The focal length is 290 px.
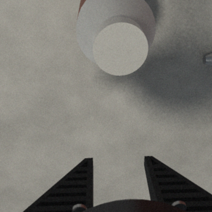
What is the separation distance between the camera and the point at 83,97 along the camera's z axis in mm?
304

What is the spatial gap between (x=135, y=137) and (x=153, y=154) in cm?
3.5

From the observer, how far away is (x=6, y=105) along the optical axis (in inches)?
12.00

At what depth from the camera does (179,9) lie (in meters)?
0.26

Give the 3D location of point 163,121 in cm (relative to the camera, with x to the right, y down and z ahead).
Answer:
(6.3, 1.7, 32.3)

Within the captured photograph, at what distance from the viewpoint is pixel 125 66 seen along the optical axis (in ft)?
0.54

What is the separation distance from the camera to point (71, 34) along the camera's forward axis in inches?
10.62

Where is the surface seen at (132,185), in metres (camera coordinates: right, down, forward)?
(0.033, 0.100, 0.370)

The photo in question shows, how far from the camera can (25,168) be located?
34.9 centimetres

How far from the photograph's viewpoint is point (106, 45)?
6.16 inches

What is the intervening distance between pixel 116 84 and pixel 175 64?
61mm

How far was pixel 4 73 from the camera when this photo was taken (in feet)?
0.94

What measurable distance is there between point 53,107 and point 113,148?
8.6 cm

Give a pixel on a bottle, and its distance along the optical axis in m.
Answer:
(115, 33), 0.154 m
